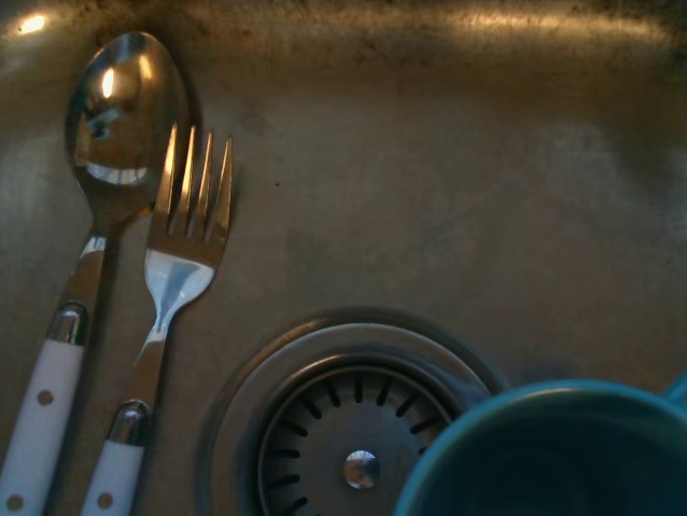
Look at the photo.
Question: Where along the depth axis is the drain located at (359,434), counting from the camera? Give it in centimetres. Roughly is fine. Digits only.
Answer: 25

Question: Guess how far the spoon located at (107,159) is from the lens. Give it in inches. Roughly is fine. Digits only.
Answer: 10

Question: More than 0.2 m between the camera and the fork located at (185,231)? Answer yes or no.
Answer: Yes

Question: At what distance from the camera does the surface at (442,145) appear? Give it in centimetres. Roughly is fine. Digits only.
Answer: 26

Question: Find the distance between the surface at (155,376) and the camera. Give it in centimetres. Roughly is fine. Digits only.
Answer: 24

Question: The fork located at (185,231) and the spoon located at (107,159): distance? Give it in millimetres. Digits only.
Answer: 39

